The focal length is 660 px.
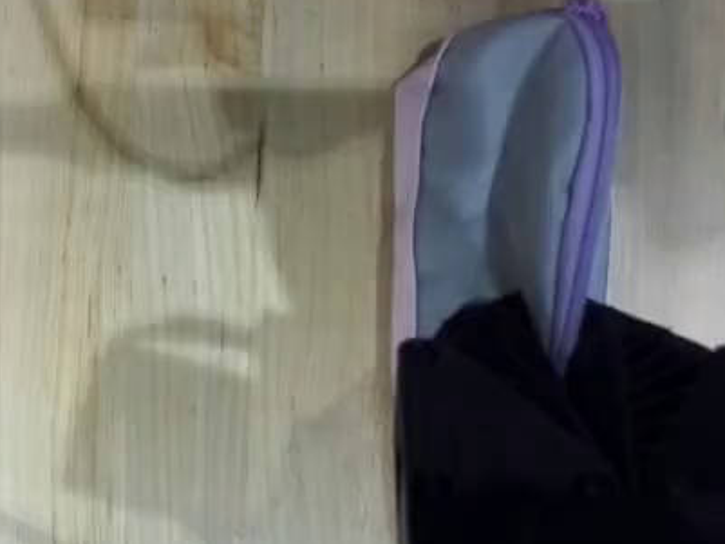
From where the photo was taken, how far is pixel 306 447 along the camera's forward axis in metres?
0.268

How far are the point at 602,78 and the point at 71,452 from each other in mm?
228

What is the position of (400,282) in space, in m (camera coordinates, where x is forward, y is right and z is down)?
(0.261, 0.015, 0.004)

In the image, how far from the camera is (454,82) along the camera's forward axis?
198 millimetres

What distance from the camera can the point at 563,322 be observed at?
0.563 feet

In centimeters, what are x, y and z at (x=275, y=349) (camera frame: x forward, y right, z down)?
(26.3, -3.4, 3.1)

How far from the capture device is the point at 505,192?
18.8 centimetres

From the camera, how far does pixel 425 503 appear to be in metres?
0.124

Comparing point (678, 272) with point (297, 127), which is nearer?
point (297, 127)

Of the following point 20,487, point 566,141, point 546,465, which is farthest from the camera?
point 20,487

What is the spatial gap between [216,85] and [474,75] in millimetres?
106

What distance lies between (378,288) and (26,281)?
0.433ft

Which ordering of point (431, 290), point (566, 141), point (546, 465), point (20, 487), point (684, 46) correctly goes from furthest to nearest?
1. point (684, 46)
2. point (20, 487)
3. point (431, 290)
4. point (566, 141)
5. point (546, 465)

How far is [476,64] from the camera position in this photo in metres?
0.194

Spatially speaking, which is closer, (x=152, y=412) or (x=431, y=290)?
(x=431, y=290)

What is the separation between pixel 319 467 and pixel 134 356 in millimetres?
85

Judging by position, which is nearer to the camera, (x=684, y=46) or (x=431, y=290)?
(x=431, y=290)

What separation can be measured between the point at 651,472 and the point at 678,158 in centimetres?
18.9

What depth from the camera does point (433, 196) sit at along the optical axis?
7.96 inches

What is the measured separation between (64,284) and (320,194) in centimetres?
10.2

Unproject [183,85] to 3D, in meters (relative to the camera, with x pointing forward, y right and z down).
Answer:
(0.249, -0.067, -0.070)

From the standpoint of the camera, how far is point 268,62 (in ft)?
0.827

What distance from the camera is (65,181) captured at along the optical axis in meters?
0.246
